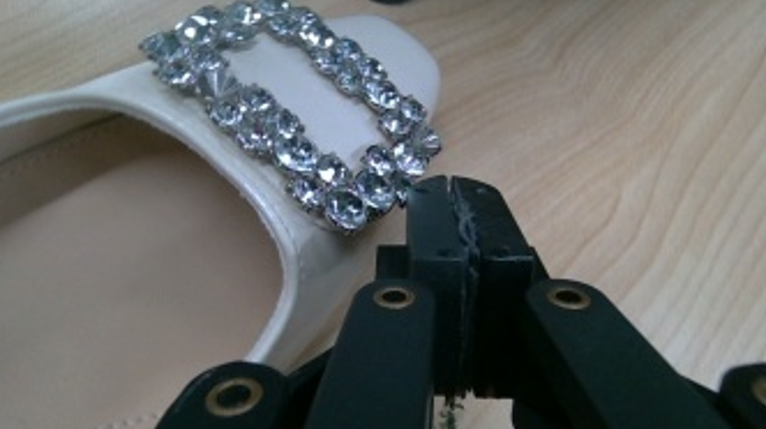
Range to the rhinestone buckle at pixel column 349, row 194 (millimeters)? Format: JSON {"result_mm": 96}
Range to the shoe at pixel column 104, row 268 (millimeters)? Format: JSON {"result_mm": 117}
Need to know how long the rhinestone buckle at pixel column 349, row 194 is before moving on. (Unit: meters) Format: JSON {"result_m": 0.058}
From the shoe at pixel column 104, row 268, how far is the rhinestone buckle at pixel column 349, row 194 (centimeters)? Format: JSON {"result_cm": 6.5}
